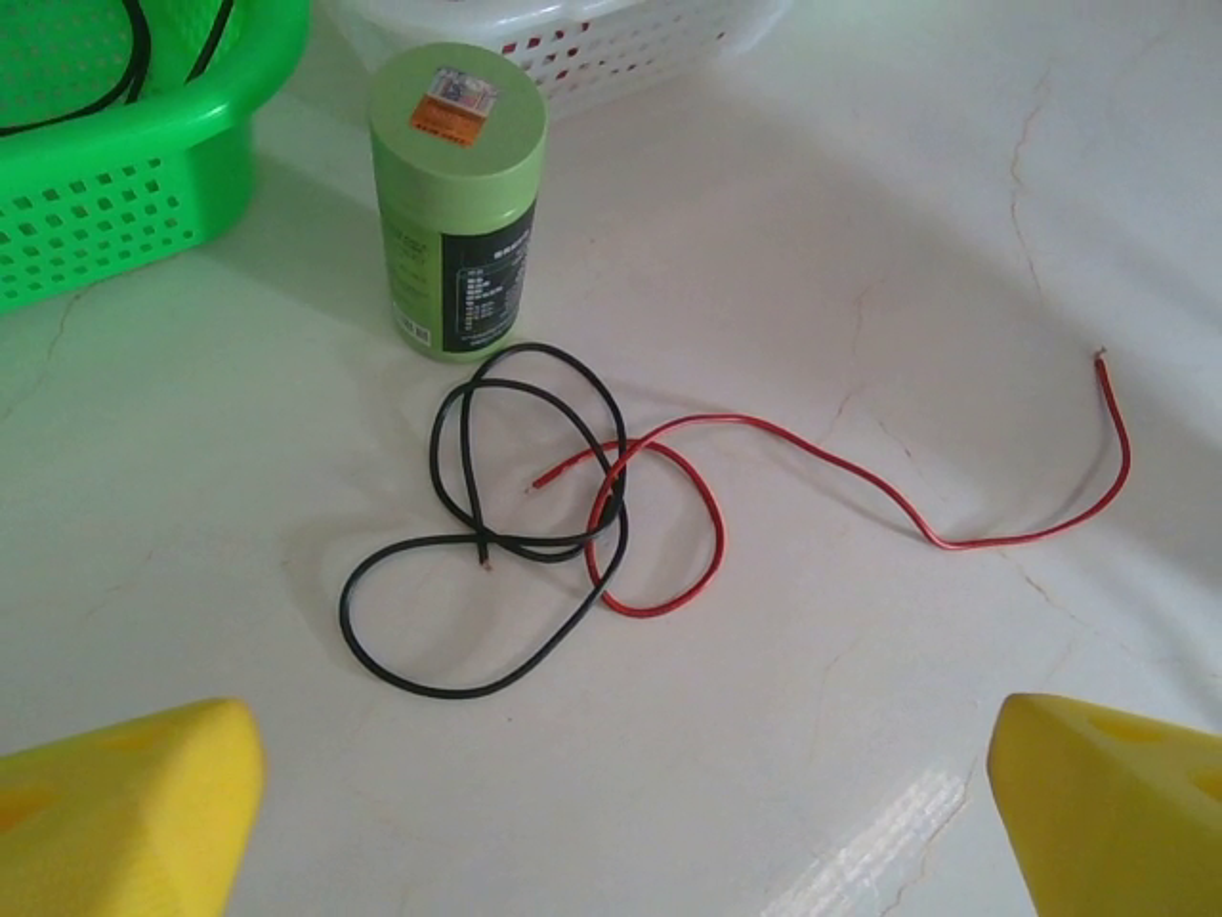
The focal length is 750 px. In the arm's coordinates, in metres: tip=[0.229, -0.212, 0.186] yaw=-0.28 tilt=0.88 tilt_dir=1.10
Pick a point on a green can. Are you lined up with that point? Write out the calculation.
Green can: pixel (455, 113)
Going straight down, the gripper lands at: (510, 768)
Gap right in the image ≈ -0.032 m
Gap up in the image ≈ 0.163 m
Image right, in the arm's axes = (cos(yaw), sin(yaw)) = (cos(-0.28), sin(-0.28)) = (0.961, -0.276)
Image up, in the arm's axes = (-sin(yaw), cos(yaw)) = (0.276, 0.961)
Move = gap right × image right + gap up × image up = -0.032 × (0.961, -0.276) + 0.163 × (0.276, 0.961) = (0.014, 0.165) m
Goal = tip + move = (0.229, -0.212) + (0.014, 0.165) = (0.243, -0.047) m
Length of the move = √(0.014² + 0.165²) = 0.166 m
Lined up (within 0.02 m)? 0.166 ≥ 0.02, so no
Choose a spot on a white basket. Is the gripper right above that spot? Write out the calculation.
White basket: pixel (592, 52)
Going straight down, the gripper lands at: (510, 768)
Gap right in the image ≈ 0.013 m
Gap up in the image ≈ 0.255 m
Image right, in the arm's axes = (cos(yaw), sin(yaw)) = (cos(-0.28), sin(-0.28)) = (0.961, -0.276)
Image up, in the arm's axes = (-sin(yaw), cos(yaw)) = (0.276, 0.961)
Move = gap right × image right + gap up × image up = 0.013 × (0.961, -0.276) + 0.255 × (0.276, 0.961) = (0.083, 0.241) m
Goal = tip + move = (0.229, -0.212) + (0.083, 0.241) = (0.312, 0.029) m
Length of the move = √(0.083² + 0.241²) = 0.255 m
Lined up (within 0.02 m)? 0.255 ≥ 0.02, so no
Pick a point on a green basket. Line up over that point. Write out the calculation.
Green basket: pixel (125, 186)
Going straight down, the gripper lands at: (510, 768)
Gap right in the image ≈ -0.129 m
Gap up in the image ≈ 0.160 m
Image right, in the arm's axes = (cos(yaw), sin(yaw)) = (cos(-0.28), sin(-0.28)) = (0.961, -0.276)
Image up, in the arm's axes = (-sin(yaw), cos(yaw)) = (0.276, 0.961)
Move = gap right × image right + gap up × image up = -0.129 × (0.961, -0.276) + 0.160 × (0.276, 0.961) = (-0.080, 0.189) m
Goal = tip + move = (0.229, -0.212) + (-0.080, 0.189) = (0.149, -0.023) m
Length of the move = √((-0.080)² + 0.189²) = 0.205 m
Lined up to begin with (within 0.02 m)? 0.205 ≥ 0.02, so no
